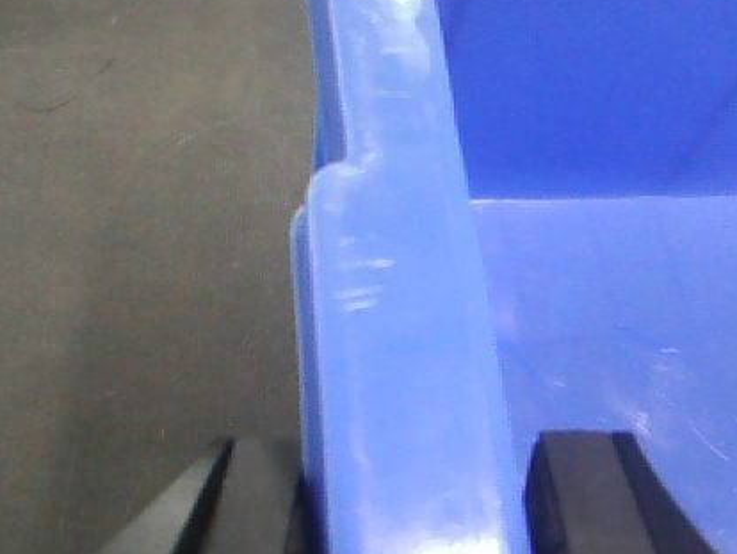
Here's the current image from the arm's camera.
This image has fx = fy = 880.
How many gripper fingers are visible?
Two fingers
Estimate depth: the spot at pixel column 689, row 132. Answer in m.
0.308 metres
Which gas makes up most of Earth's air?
Nitrogen
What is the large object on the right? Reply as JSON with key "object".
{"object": "blue plastic bin"}
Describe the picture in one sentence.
A gripper's two dark fingers are on either side of the rim of a blue plastic bin, with a plain grey-brown surface to the left.
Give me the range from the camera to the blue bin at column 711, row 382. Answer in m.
0.305 metres
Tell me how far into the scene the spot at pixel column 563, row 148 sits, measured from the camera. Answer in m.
0.311 metres
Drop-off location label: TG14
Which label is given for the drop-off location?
TG14
